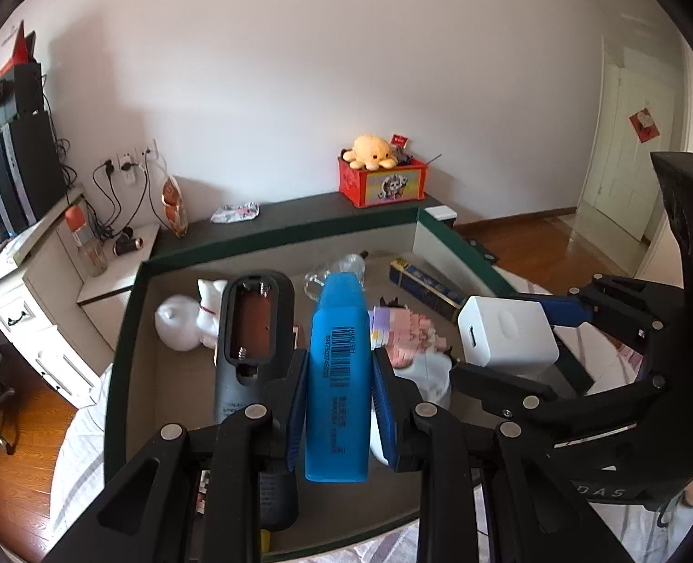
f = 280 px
Checking: how far is the black handle near (252, 349) from my camera right now, in meters?
0.140 m
Would you say the dark green open box near (118, 349) or the blue highlighter pen near (338, 377) is farther from the camera?
the dark green open box
closest to cam between point (166, 140) and the charger near (505, 336)?
the charger near (505, 336)
Which one is more in the foreground, point (115, 284) or point (211, 99)?
point (115, 284)
